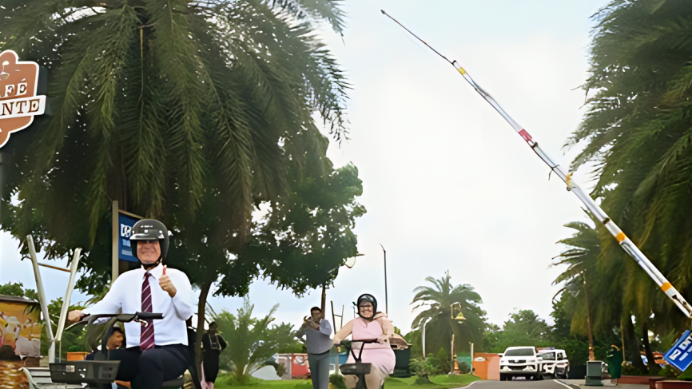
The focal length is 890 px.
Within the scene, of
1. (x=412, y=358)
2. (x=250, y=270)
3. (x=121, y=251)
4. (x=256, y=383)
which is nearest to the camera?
(x=121, y=251)

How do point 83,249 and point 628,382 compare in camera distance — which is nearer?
point 83,249

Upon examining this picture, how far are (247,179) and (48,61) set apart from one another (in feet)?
13.7

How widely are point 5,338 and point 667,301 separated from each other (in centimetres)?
2360

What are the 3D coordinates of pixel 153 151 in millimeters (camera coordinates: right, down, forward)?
(-3070, -686, 14046)

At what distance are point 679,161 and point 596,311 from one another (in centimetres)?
3521

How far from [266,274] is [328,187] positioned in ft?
9.34

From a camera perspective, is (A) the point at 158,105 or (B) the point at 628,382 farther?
(B) the point at 628,382

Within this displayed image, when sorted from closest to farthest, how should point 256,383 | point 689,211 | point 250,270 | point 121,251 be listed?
point 121,251, point 689,211, point 250,270, point 256,383

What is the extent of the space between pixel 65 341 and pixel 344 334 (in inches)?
1810

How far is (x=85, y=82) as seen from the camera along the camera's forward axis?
47.9 ft

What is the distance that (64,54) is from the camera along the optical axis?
1532cm

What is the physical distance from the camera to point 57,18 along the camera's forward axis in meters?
15.5

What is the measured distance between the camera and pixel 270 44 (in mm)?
15850

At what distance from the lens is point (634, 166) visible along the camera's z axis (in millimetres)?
18546

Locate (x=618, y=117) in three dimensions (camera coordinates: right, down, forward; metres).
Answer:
(6.13, -1.74, 20.37)

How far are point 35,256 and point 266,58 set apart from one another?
22.9 feet

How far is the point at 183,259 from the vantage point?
2040cm

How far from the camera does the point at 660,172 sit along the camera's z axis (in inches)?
671

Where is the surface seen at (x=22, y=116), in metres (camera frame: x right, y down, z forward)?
(-4.85, -1.18, 13.20)

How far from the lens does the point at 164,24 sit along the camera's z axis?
556 inches

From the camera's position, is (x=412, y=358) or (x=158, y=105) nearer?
(x=158, y=105)

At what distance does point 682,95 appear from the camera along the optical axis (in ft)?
58.4
